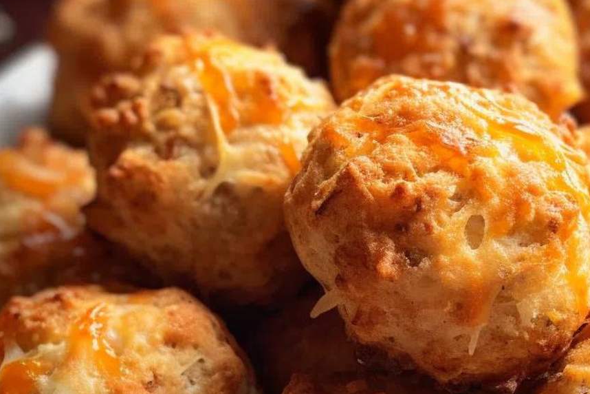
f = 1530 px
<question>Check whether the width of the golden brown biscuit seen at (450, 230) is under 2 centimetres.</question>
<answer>No</answer>
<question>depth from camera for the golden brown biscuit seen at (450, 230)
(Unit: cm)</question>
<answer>About 27.1 centimetres</answer>
